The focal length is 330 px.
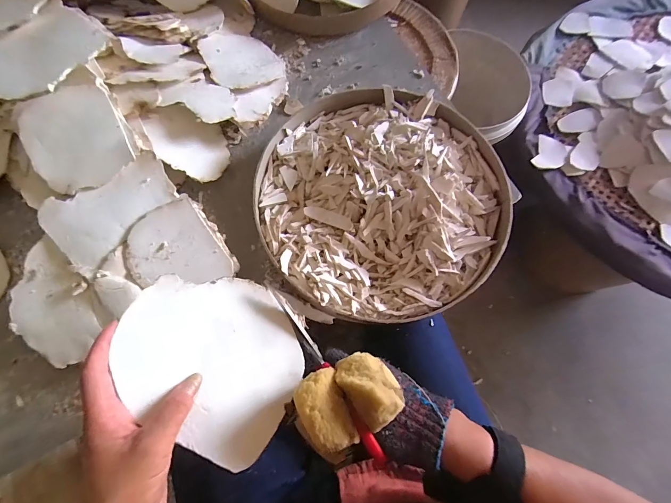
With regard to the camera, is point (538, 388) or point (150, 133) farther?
point (538, 388)

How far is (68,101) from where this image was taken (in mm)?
362

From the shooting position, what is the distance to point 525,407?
2.750 feet

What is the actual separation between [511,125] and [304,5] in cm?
50.0

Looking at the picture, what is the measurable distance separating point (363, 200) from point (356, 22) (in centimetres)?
31.5

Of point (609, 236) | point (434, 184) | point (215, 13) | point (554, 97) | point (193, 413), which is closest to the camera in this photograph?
point (193, 413)

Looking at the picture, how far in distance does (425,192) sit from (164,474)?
0.348m

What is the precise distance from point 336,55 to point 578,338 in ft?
2.976

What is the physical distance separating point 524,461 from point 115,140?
1.620ft

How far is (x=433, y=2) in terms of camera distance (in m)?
1.000

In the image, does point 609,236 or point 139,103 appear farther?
point 609,236

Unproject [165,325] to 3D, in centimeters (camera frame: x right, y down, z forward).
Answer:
(-14.8, 6.5, 29.1)

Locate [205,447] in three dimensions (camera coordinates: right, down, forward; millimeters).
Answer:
(-104, 156, 265)

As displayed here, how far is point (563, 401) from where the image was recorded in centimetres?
85.5

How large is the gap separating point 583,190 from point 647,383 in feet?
1.982

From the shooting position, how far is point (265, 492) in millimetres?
394

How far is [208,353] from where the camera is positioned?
11.47 inches

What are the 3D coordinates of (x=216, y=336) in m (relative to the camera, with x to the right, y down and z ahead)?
(-0.107, 0.076, 0.299)

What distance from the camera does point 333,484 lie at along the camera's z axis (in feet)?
1.191

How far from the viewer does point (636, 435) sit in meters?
0.883

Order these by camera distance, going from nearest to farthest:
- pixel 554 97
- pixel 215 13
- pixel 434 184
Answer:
pixel 434 184
pixel 215 13
pixel 554 97

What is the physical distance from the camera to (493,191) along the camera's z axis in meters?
0.424

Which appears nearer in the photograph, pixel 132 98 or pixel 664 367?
pixel 132 98
